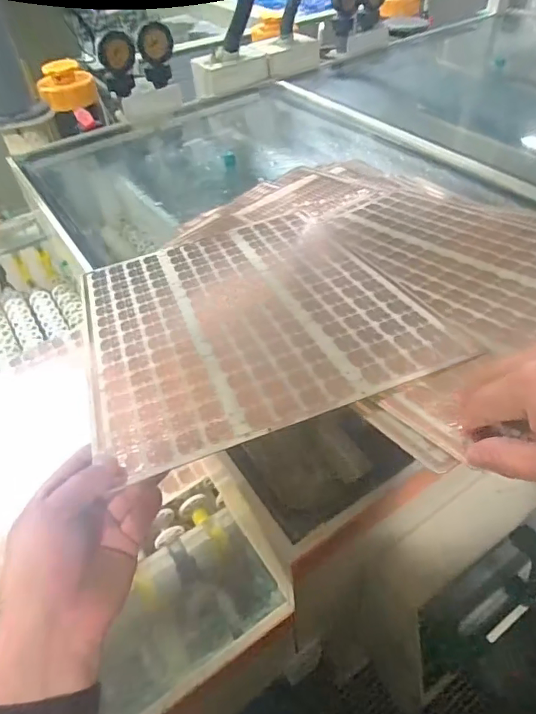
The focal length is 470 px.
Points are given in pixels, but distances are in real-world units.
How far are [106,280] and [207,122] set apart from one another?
24.94 inches

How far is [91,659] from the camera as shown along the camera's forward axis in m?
0.304

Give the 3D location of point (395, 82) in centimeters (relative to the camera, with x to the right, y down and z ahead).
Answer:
(29.3, -63.1, 108.8)

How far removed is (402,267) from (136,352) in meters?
0.303

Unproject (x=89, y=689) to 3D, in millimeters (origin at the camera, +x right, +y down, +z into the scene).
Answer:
(-113, 210, 299)

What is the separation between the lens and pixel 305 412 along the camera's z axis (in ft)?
1.245

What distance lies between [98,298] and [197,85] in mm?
731

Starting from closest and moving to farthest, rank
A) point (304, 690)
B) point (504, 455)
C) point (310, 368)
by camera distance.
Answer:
point (504, 455), point (310, 368), point (304, 690)

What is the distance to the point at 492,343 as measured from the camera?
40.9cm

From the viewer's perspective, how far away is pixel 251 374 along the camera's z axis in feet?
1.402

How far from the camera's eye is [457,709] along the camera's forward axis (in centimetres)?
63.9

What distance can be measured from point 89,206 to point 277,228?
0.498 meters

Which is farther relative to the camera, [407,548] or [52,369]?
[52,369]

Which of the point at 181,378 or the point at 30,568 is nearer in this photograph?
the point at 30,568

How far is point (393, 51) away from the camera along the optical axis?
1.190m

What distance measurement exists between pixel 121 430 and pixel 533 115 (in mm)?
1175

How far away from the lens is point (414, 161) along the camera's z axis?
0.826 m

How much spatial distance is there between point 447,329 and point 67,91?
1070mm

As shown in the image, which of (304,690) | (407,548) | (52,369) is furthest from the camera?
(52,369)

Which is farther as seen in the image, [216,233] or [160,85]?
[160,85]

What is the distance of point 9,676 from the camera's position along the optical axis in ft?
0.907

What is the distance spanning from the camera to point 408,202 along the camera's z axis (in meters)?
0.659

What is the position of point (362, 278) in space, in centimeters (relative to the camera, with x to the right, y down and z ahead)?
(10.5, -8.6, 52.4)
